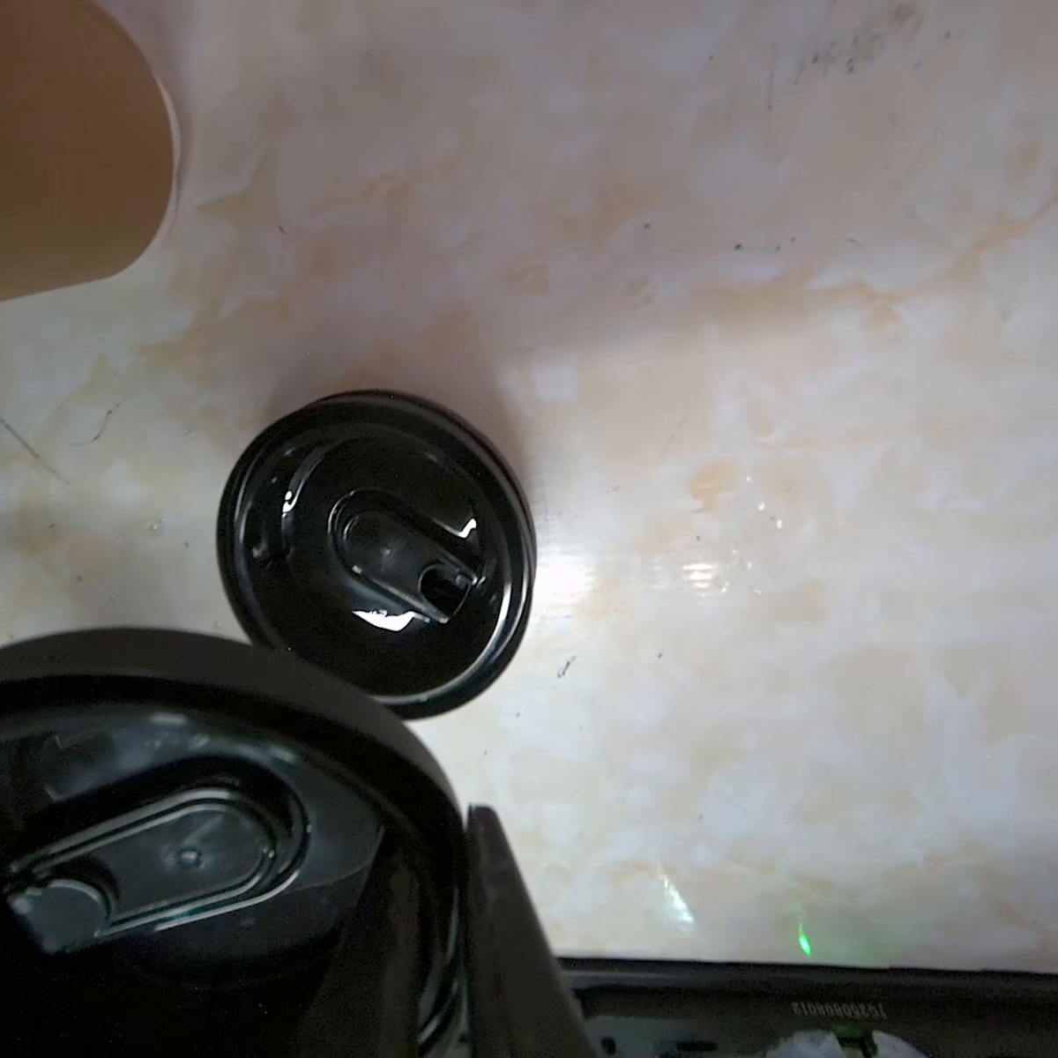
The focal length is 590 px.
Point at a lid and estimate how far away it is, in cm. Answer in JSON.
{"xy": [373, 512], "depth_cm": 17.7}
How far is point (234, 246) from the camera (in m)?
0.177
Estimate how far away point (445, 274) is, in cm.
17.2
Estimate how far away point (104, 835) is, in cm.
9.1
